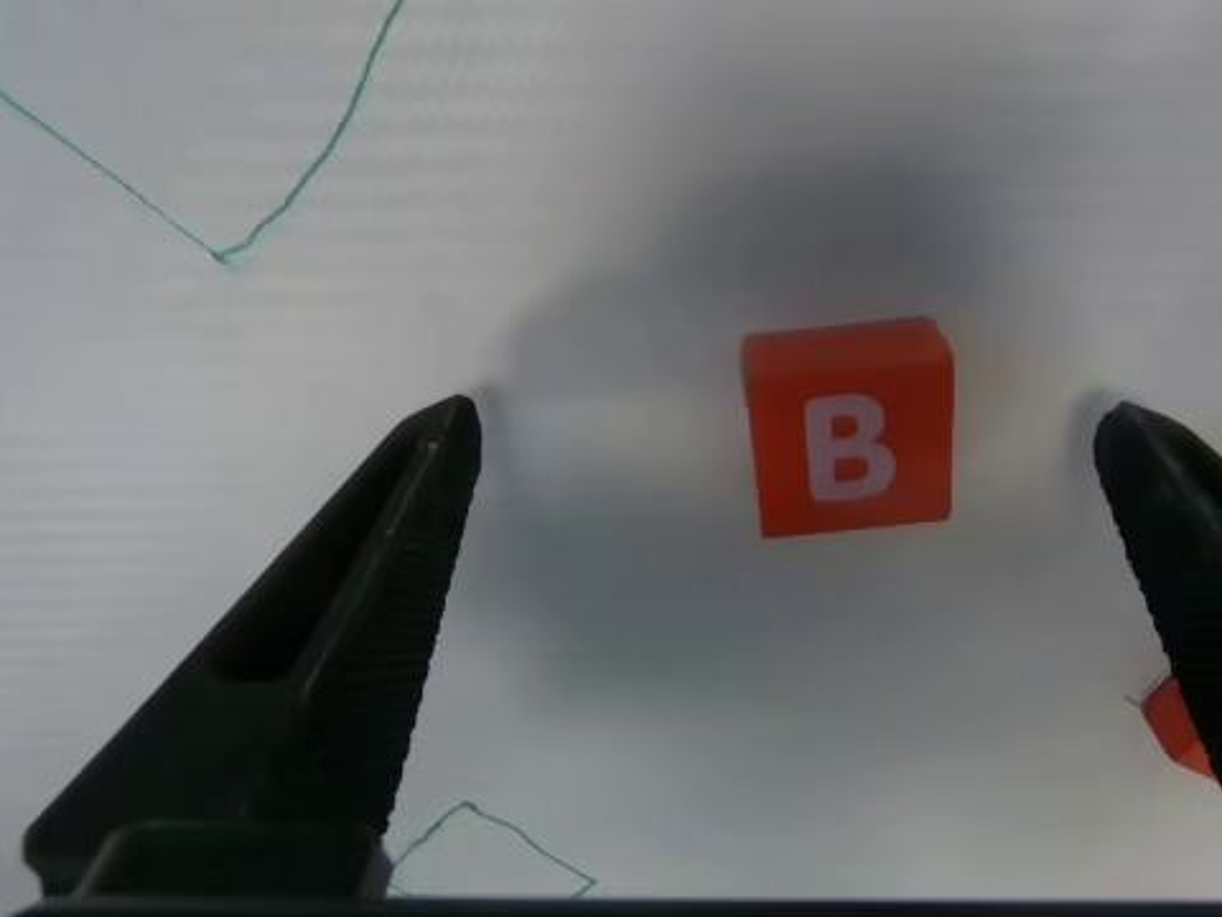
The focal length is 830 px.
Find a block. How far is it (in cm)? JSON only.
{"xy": [849, 383], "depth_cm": 11.6}
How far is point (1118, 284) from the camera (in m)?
0.127
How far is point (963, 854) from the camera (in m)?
0.193
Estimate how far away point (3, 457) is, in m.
0.138
